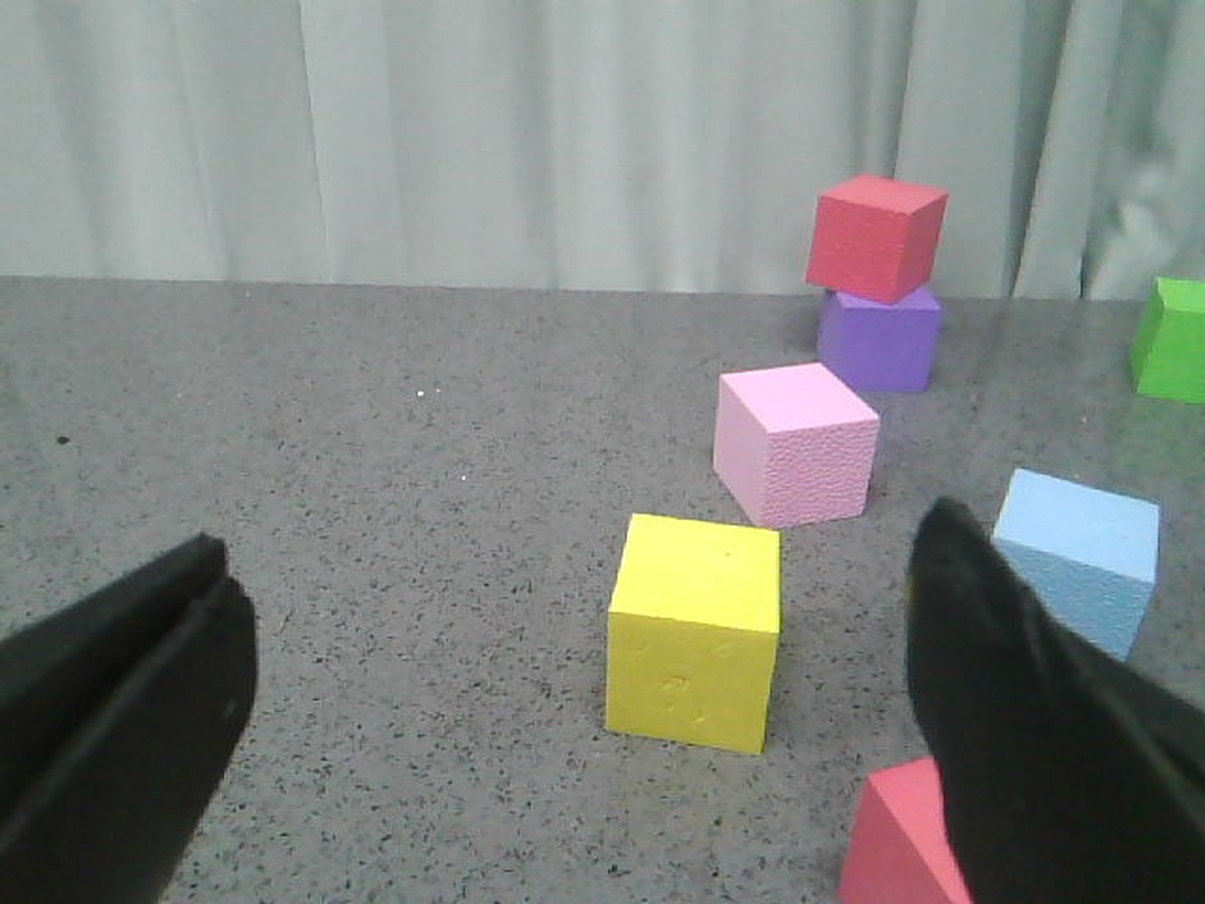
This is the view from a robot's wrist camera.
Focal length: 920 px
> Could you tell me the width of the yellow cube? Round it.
Roughly 6 cm
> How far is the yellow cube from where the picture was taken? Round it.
Roughly 32 cm
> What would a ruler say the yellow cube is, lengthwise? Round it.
Roughly 8 cm
